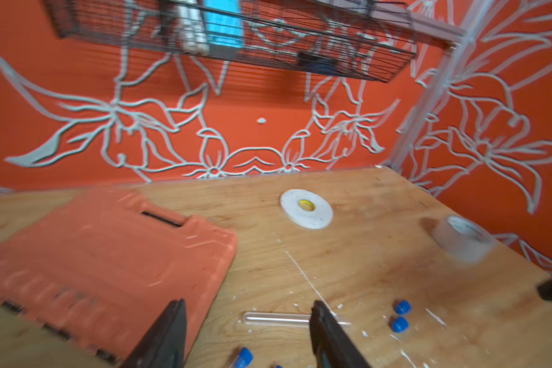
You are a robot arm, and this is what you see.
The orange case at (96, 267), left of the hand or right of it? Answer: To bring the tool in line with the orange case at (96, 267), nudge it left.
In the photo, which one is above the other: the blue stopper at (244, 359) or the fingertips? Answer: In the photo, the fingertips are above the blue stopper at (244, 359).
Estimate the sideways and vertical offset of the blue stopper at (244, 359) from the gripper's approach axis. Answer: In the gripper frame, pointing the fingers straight at the blue stopper at (244, 359) calls for a shift of 0.8 centimeters to the left and 19.1 centimeters down.
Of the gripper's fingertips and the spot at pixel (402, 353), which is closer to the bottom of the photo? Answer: The spot at pixel (402, 353) is closer to the bottom edge than the gripper's fingertips.
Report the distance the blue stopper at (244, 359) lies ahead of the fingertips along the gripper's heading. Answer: The axial distance from the jaws to the blue stopper at (244, 359) is 7.9 centimeters.
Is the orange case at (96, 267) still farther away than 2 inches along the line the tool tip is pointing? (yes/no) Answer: Yes.
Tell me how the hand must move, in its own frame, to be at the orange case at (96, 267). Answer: Using the gripper's own axes, the move from the fingertips to the orange case at (96, 267) is 18.6 centimeters to the left, 11.0 centimeters down and 13.2 centimeters forward.
